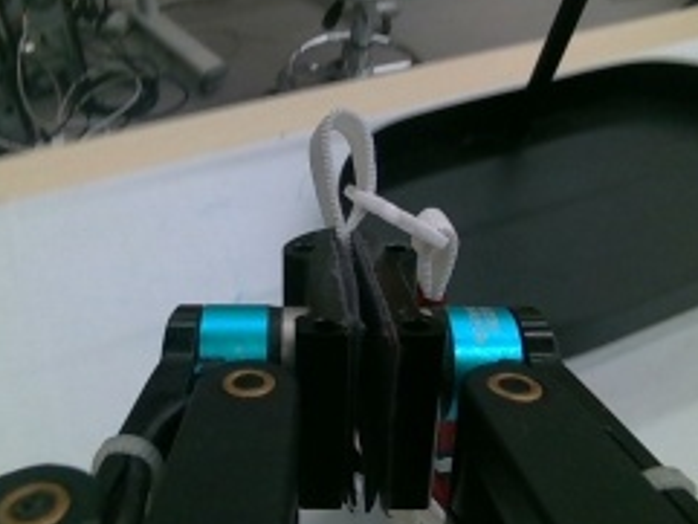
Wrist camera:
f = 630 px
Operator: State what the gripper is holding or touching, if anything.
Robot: The gripper is holding a white loop of cord or strap between its jaws.
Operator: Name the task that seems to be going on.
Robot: Picking up an item by its white loop
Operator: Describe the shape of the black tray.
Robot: Oval with rounded ends
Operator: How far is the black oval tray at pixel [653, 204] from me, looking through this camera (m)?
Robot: 0.367 meters
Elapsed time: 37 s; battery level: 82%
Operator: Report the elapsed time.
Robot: The elapsed time is 37 s.
